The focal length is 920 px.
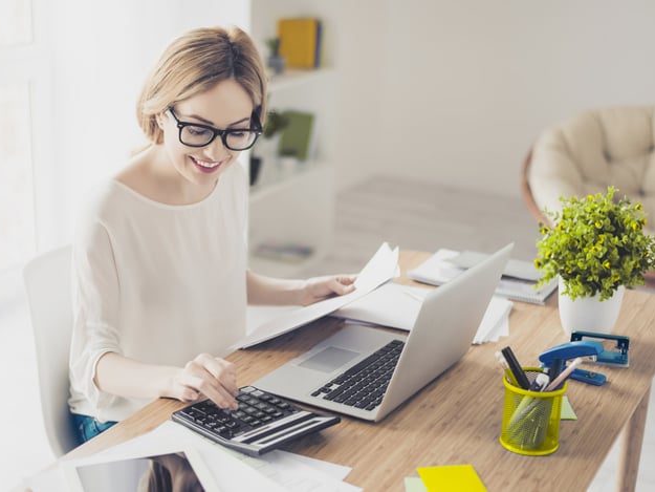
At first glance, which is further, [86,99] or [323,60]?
[323,60]

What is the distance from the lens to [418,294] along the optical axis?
6.27 ft

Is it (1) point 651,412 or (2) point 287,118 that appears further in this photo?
(2) point 287,118

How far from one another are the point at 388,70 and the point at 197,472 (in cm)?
471

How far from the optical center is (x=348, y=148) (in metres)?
5.45

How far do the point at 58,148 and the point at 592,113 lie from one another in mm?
2195

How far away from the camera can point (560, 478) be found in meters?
1.26

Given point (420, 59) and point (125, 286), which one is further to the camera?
point (420, 59)

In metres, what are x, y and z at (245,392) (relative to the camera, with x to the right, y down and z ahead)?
(-0.13, 0.23, 1.41)

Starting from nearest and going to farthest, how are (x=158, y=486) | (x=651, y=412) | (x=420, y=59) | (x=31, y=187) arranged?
(x=158, y=486)
(x=651, y=412)
(x=31, y=187)
(x=420, y=59)

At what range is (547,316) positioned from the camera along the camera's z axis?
6.04 ft

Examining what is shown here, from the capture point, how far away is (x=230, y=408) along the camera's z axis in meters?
1.35

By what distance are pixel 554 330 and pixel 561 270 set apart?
148 millimetres

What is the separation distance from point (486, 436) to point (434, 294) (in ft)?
0.78

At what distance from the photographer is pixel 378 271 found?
1.64 meters

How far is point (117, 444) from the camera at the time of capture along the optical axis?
1274 mm

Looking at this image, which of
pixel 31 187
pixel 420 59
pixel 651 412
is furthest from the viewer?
pixel 420 59

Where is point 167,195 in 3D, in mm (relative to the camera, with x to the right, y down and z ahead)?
(-301, -94, 1716)

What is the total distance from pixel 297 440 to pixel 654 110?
3.00 m

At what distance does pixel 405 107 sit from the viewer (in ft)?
18.7

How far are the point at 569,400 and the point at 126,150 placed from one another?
232cm

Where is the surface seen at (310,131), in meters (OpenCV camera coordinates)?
(-0.07, -0.51, 4.05)

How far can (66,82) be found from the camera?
135 inches
